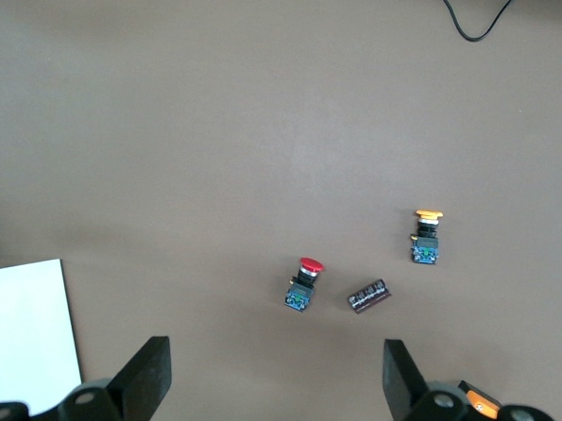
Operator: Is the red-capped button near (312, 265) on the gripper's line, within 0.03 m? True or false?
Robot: false
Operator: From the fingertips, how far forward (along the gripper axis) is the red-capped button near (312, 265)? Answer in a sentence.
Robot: The axial distance from the jaws to the red-capped button near (312, 265) is 16 in.
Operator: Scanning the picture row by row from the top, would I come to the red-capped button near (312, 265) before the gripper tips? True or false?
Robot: True.
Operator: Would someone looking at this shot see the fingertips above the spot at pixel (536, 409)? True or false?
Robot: True.
